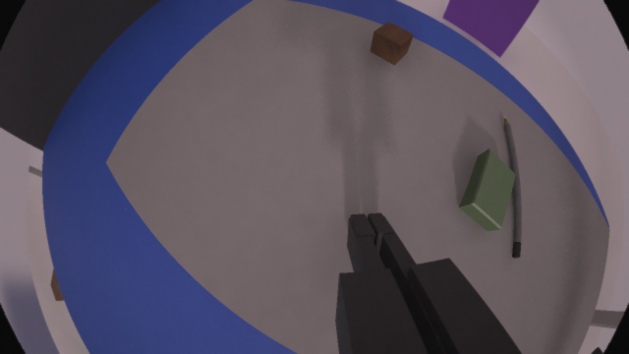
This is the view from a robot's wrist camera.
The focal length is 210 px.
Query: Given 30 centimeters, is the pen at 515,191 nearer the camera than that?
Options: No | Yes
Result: Yes
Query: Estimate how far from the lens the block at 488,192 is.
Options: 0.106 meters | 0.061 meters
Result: 0.106 meters
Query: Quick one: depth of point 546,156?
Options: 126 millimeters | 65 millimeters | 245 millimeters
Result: 126 millimeters
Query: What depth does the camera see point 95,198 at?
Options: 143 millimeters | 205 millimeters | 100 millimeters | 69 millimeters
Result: 143 millimeters
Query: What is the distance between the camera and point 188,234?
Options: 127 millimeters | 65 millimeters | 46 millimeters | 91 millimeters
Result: 127 millimeters
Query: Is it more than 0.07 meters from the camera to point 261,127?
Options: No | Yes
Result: Yes
